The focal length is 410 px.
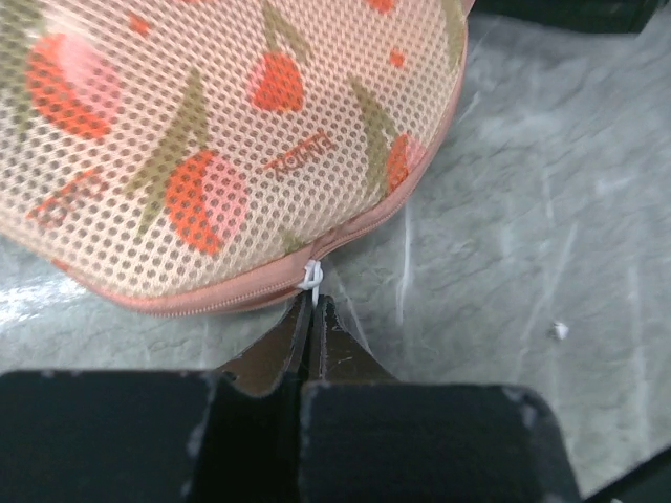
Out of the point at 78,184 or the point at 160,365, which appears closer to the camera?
the point at 78,184

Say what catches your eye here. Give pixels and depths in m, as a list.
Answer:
- pink zipper track (210, 304): 0.118 m

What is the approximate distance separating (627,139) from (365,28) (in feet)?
0.56

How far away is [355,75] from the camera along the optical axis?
0.14 m

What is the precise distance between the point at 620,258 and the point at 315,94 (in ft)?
0.59

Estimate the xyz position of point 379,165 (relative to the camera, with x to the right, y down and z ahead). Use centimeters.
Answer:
(1.4, -2.9, 13.2)

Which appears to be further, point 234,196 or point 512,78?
point 512,78

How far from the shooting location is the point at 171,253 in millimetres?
111

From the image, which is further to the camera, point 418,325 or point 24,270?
point 418,325

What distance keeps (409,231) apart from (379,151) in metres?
0.06

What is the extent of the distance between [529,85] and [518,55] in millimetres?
17

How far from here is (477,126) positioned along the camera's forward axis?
0.650 ft

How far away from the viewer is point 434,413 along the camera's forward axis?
32 mm

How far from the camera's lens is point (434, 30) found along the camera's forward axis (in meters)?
0.14

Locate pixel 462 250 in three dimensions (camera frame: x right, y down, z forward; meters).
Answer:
(0.058, -0.001, 0.186)

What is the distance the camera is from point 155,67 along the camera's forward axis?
0.12 metres

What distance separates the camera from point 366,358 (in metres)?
0.09

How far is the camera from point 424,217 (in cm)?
18.4
